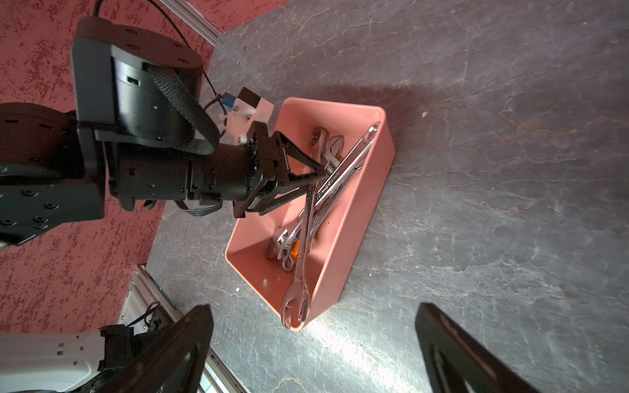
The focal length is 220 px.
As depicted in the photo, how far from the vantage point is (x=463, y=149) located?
9.85 inches

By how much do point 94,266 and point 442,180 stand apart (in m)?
0.840

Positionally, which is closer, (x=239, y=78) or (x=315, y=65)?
(x=315, y=65)

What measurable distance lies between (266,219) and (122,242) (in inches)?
22.12

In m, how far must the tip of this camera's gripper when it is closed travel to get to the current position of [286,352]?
0.285

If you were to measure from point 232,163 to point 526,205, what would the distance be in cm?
28.6

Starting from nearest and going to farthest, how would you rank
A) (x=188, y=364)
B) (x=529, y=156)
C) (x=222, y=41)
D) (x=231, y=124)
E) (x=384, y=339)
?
(x=188, y=364) → (x=529, y=156) → (x=384, y=339) → (x=231, y=124) → (x=222, y=41)

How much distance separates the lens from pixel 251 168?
0.741 ft

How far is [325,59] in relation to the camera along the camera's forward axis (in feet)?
1.350

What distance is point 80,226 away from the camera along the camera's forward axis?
0.562 m

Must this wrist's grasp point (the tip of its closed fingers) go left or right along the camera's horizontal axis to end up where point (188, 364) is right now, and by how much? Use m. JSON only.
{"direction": "left", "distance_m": 0.046}

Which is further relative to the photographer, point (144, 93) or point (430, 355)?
point (144, 93)

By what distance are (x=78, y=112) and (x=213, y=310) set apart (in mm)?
399

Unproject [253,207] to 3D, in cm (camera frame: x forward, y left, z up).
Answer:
(25.1, 6.5, -1.6)

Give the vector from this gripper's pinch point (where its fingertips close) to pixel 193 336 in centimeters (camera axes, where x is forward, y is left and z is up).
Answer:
(-1.4, 4.4, 0.1)

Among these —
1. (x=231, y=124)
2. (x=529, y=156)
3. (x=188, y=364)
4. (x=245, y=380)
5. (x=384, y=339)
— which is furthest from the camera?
(x=245, y=380)

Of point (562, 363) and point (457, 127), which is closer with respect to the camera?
point (562, 363)

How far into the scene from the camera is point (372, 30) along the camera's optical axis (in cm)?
36.3

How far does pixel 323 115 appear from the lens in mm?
305

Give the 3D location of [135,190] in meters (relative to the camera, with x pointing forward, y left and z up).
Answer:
(0.180, 0.143, 0.002)

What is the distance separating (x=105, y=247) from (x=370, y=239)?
0.727 m

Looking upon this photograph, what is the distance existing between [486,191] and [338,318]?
0.222 meters

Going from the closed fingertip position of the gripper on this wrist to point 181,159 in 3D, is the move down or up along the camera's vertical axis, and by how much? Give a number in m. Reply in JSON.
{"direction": "up", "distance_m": 0.078}

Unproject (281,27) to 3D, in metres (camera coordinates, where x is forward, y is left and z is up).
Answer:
(0.517, 0.068, 0.363)

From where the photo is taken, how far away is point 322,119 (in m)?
0.323

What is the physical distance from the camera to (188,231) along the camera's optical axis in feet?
1.833

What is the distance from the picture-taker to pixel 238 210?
10.23 inches
